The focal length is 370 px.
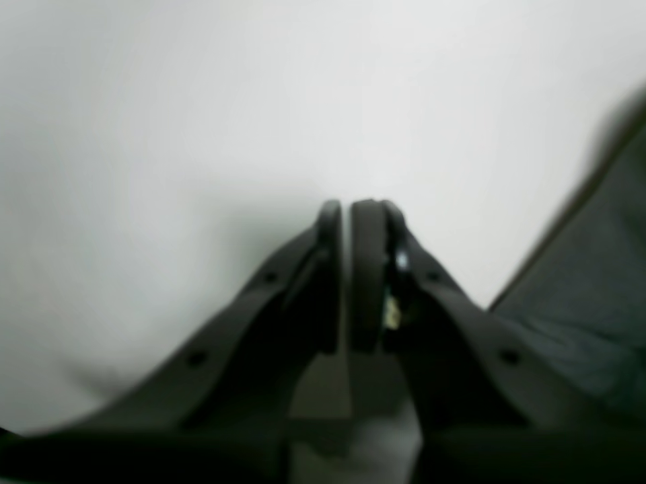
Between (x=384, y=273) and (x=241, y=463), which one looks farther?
(x=384, y=273)

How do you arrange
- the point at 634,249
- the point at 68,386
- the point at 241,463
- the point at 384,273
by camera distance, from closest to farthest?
1. the point at 241,463
2. the point at 384,273
3. the point at 634,249
4. the point at 68,386

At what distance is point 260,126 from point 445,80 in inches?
2.59

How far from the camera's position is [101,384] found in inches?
7.46

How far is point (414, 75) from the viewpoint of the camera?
0.122 metres

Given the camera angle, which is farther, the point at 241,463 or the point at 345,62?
the point at 345,62

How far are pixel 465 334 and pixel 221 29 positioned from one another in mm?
118

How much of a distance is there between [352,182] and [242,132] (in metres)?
0.043

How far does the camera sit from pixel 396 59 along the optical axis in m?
0.120

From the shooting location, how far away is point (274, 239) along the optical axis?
14.8 cm

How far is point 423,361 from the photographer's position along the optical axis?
8.3cm

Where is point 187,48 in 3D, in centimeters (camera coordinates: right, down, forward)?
(-4.4, -6.3, 12.4)

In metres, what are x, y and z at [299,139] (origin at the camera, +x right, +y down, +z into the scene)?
(-0.008, -0.036, 0.132)

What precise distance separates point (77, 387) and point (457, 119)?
0.709ft

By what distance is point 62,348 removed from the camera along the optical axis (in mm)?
181

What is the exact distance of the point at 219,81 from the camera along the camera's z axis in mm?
127

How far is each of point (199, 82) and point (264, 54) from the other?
2.4 cm

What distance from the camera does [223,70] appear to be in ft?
0.412

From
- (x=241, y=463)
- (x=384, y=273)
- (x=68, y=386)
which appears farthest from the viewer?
(x=68, y=386)

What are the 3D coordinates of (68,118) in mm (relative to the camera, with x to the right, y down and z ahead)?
(-88, -43, 135)

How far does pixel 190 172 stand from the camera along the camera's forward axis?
0.140 meters

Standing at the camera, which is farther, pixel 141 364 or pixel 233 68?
pixel 141 364
